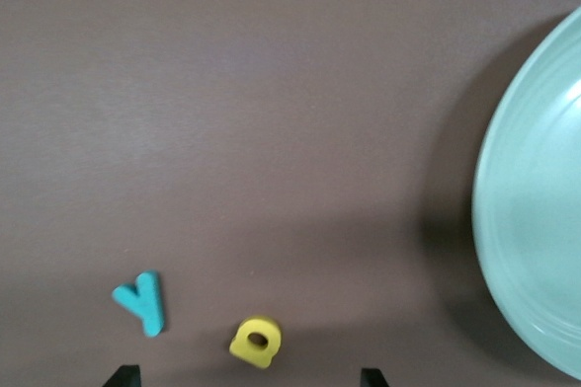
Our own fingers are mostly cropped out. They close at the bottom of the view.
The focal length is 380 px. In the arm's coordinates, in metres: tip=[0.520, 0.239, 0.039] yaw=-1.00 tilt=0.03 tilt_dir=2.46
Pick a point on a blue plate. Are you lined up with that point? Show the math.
Blue plate: at (532, 201)
Spot straight below the gripper: (260, 338)
Offset right in the image: about 0.140 m
Offset up in the image: about 0.073 m
Image right, in the arm's axes = (cos(yaw), sin(yaw)) = (cos(-1.00), sin(-1.00)) = (0.540, -0.841)
Image up, in the arm's axes = (-sin(yaw), cos(yaw)) = (0.841, 0.540)
Move = offset right * image right + offset up * image up = 0.140 * (0.540, -0.841) + 0.073 * (0.841, 0.540) = (0.137, -0.078) m
New position = tip + move = (0.520, 0.239) + (0.137, -0.078) = (0.657, 0.161) m
Length of the move = sqrt(0.137^2 + (-0.078)^2) = 0.158 m
Lined up (within 0.02 m)? 0.158 >= 0.02, so no
